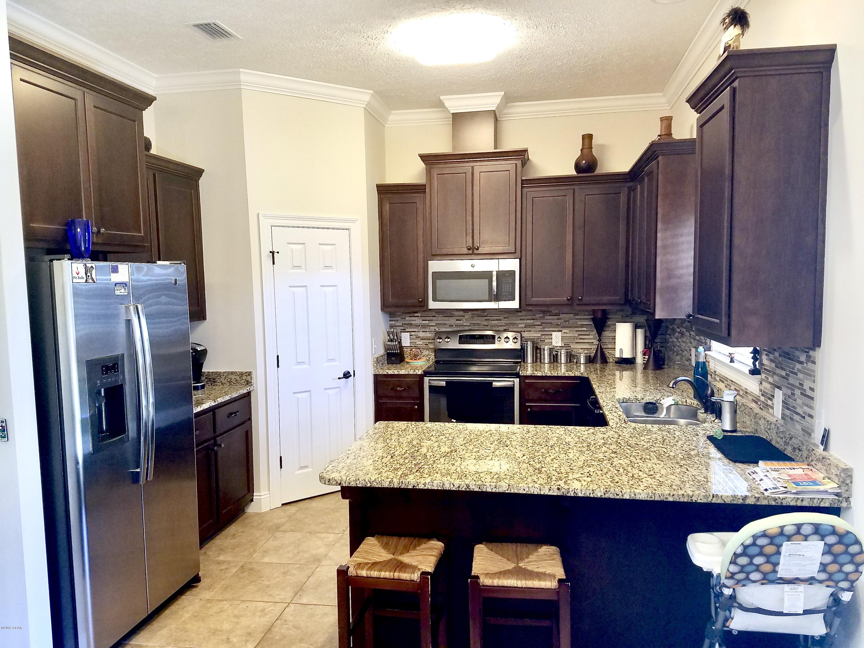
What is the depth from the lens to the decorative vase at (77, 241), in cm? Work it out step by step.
Edges: (79, 218), (79, 259)
Real size parallel to the image plane: about 17.7 cm
Size in pixels = 259 - 218 = 41 px
Focal length: about 650 px
Distance from the camera = focal length * real size / size in pixels = 650 * 17.7 / 41 = 280.6 cm
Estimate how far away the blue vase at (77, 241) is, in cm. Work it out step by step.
Edges: (79, 218), (79, 259)
Real size parallel to the image plane: about 17.8 cm
Size in pixels = 259 - 218 = 41 px
Distance from the camera = focal length * real size / size in pixels = 650 * 17.8 / 41 = 282.2 cm
